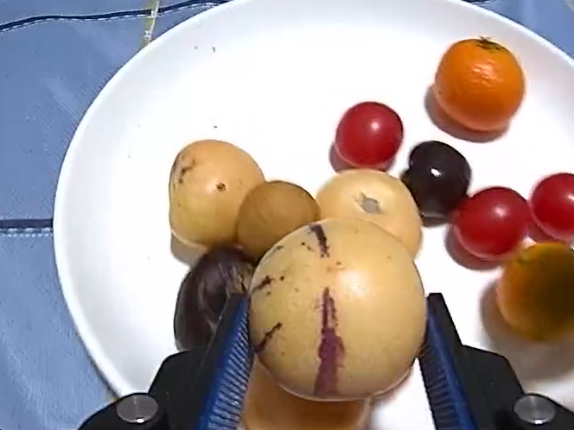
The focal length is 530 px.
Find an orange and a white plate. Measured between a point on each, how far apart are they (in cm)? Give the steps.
Orange: at (478, 86), depth ≈ 23.4 cm
White plate: at (262, 71), depth ≈ 26.9 cm
Gap across the image ≈ 10.4 cm
Depth gap = 26.9 − 23.4 = 3.5 cm
Straight-line distance = √(gap across the image² + depth gap²) = √(10.4² + 3.5²) = 11.0 cm
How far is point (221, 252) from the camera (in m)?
0.182
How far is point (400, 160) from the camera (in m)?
0.244
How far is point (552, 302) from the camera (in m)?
0.167
